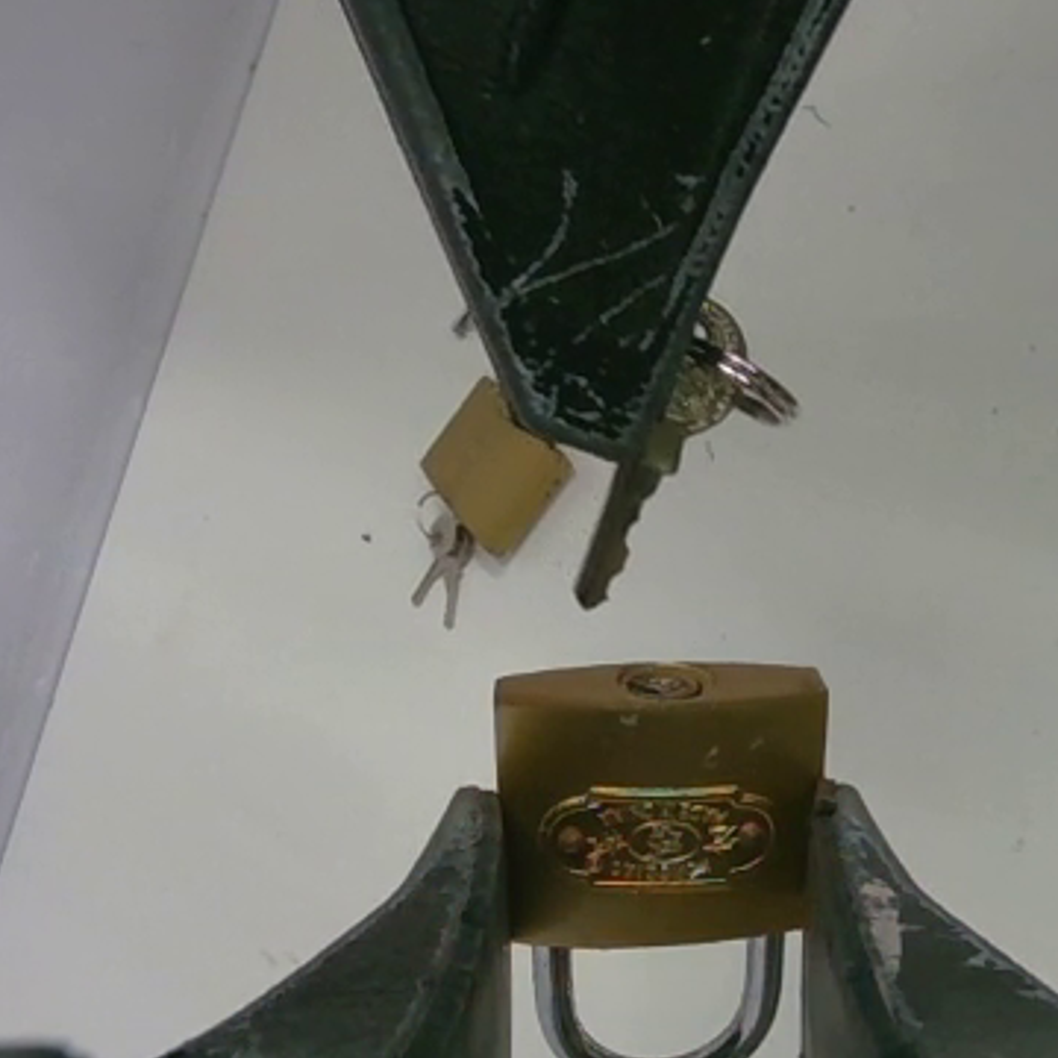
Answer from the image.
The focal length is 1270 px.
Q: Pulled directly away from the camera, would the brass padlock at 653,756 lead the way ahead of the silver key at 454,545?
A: no
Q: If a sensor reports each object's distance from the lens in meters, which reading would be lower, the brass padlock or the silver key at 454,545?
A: the brass padlock
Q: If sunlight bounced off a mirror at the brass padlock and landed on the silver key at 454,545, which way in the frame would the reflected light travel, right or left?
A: left
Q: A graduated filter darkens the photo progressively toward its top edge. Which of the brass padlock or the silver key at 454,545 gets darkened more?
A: the silver key
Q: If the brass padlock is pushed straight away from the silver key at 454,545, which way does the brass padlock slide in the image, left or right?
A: right
